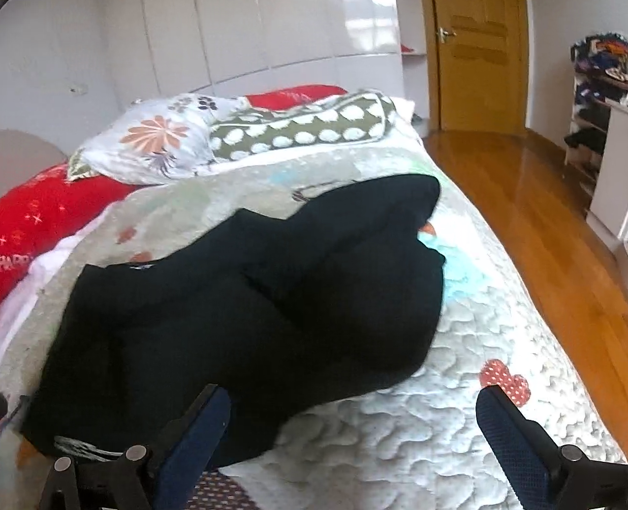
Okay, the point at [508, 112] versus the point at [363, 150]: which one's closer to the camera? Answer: the point at [363, 150]
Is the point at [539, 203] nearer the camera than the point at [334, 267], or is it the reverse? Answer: The point at [334, 267] is closer to the camera.
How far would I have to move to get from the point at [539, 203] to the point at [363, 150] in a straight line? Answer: 52.2 inches or so.
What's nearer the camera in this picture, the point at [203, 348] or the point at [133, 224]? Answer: The point at [203, 348] is closest.
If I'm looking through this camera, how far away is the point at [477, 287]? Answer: Approximately 9.4 inches.
